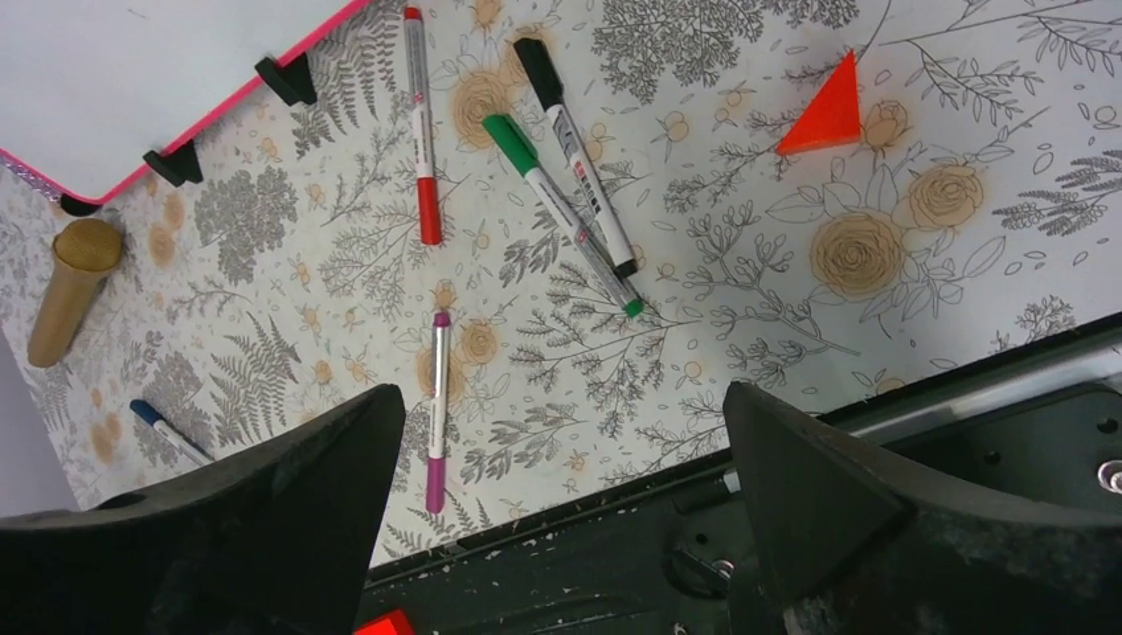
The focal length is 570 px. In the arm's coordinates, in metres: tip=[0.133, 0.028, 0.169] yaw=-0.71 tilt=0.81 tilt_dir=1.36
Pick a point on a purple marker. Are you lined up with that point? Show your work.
Purple marker: pixel (442, 323)
Spot straight below the gripper: (714, 305)
Offset right in the picture ≈ -0.171 m
Offset up in the picture ≈ -0.022 m
Picture right, in the arm's axes = (cos(yaw), sin(yaw)) = (cos(-0.71), sin(-0.71)) = (0.758, -0.652)
Picture up, in the arm's axes = (-sin(yaw), cos(yaw)) = (0.652, 0.758)
Move = offset right * picture right + offset up * picture up = -0.171 * (0.758, -0.652) + (-0.022) * (0.652, 0.758) = (-0.144, 0.095) m
Target = tip + move = (0.133, 0.028) + (-0.144, 0.095) = (-0.011, 0.123) m
Length of the move = sqrt((-0.144)^2 + 0.095^2) = 0.173 m
Lined up (within 0.02 m)? 0.173 >= 0.02, so no
